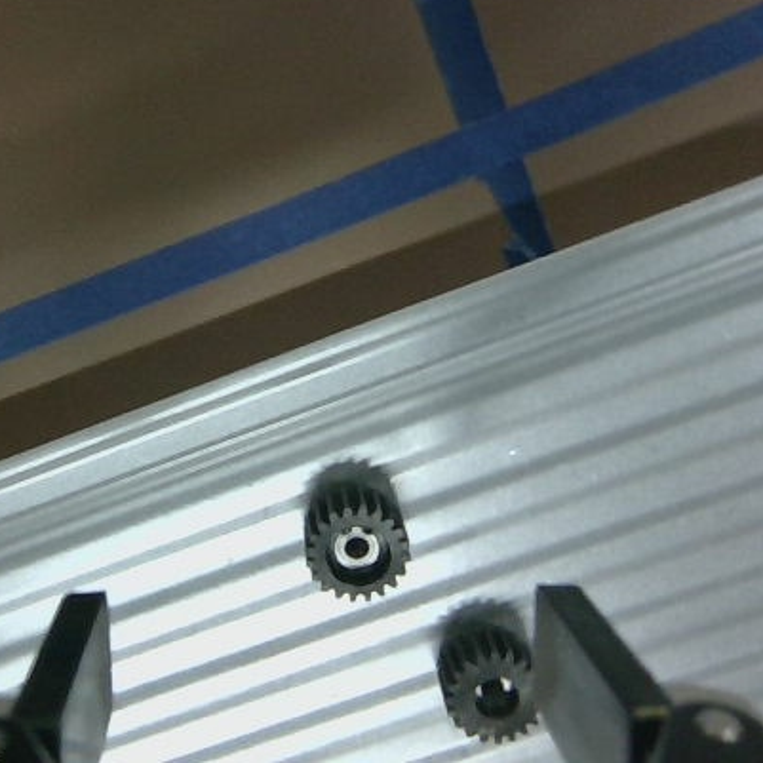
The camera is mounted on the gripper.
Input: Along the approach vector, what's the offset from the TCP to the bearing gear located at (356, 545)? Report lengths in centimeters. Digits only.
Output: 2.6
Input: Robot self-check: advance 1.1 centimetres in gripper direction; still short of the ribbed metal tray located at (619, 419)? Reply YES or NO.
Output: YES.
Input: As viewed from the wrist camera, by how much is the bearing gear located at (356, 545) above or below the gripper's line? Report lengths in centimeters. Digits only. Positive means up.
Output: 0.6
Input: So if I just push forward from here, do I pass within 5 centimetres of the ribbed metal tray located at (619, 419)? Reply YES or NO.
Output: NO.
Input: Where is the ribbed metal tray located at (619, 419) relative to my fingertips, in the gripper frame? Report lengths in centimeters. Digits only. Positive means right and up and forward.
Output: [6.4, 3.3, 2.5]
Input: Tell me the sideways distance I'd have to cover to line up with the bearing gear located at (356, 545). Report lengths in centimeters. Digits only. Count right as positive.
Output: 0.9
